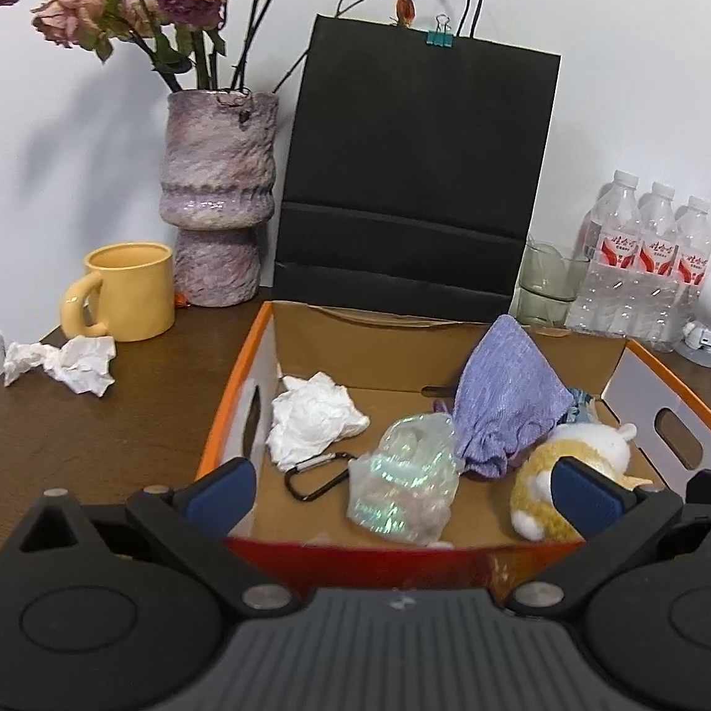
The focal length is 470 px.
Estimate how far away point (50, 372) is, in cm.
31.3
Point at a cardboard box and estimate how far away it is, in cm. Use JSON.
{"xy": [394, 364], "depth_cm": 38.5}
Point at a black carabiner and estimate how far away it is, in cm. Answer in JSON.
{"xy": [301, 467], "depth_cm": 28.6}
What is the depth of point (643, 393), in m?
0.374
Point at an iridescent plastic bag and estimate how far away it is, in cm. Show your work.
Position in the image: (401, 493)
Endpoints: (387, 538), (418, 415)
Span in pixels = √((418 - 387)² + (538 - 415)²) = 127 px
Physical span ≈ 6.7 cm
Depth = focal length × physical span / span in pixels = 470 × 6.7 / 127 = 24.8 cm
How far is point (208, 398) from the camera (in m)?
0.346
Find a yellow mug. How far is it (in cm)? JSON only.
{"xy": [125, 282], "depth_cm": 37.1}
